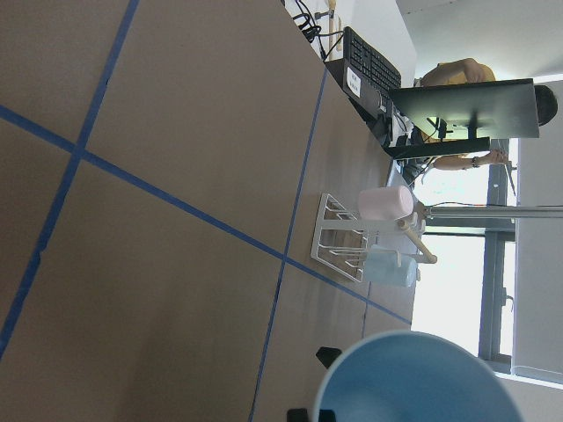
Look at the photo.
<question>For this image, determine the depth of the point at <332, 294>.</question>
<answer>860 mm</answer>
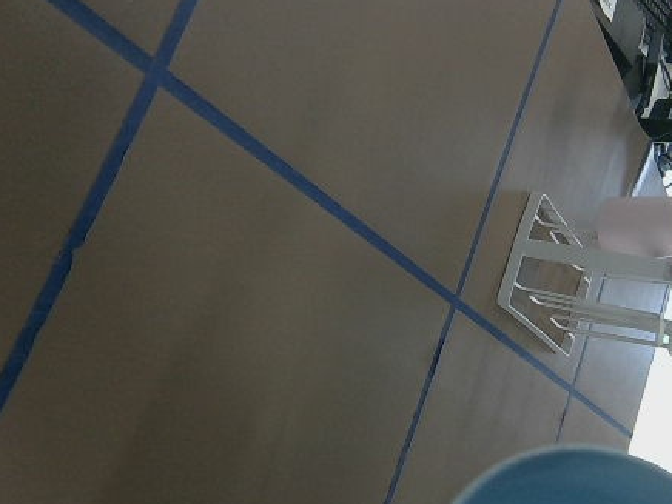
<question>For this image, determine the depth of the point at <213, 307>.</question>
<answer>442 mm</answer>
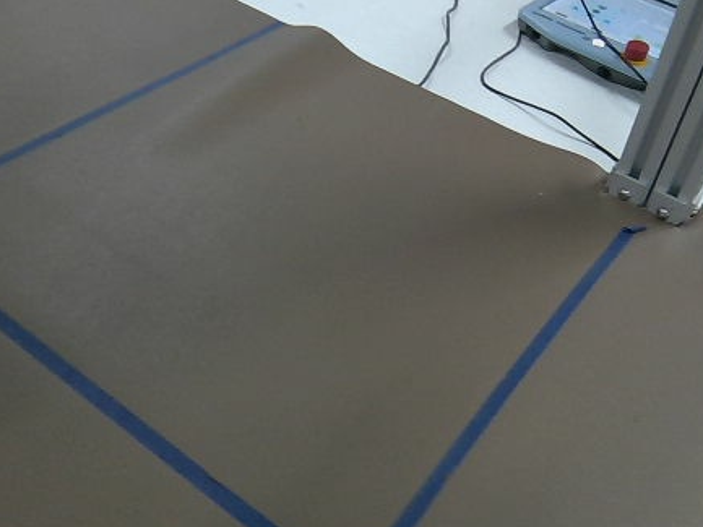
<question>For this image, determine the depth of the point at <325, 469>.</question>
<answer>405 mm</answer>
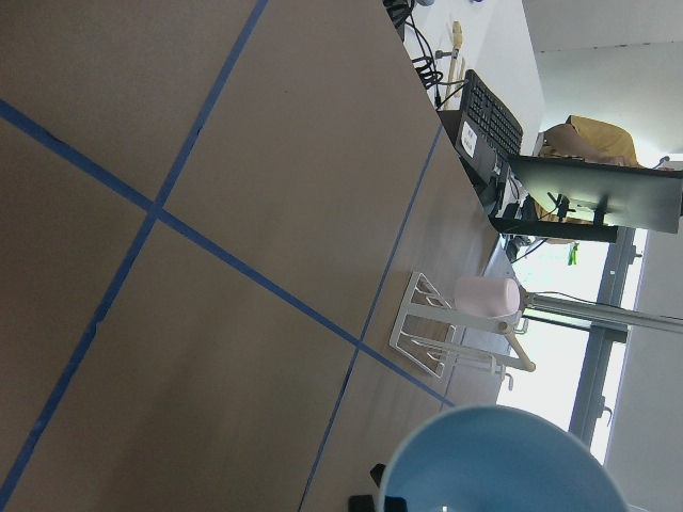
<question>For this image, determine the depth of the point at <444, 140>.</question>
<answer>858 mm</answer>
